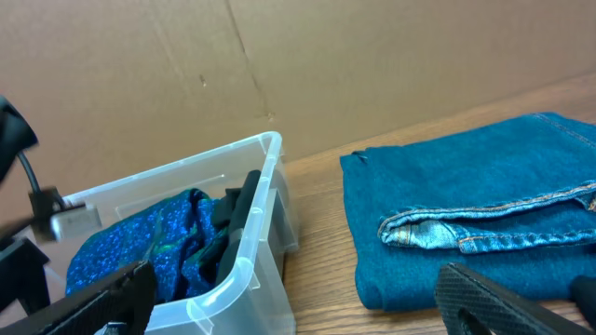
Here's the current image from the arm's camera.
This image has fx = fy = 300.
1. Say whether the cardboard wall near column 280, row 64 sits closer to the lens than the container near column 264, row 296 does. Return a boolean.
False
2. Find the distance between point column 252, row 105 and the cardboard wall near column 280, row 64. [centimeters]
9.9 cm.
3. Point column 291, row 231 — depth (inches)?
15.0 in.
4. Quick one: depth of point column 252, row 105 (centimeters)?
61.0 cm.
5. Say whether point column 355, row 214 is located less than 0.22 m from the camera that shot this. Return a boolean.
False
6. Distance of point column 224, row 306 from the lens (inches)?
6.6 in.
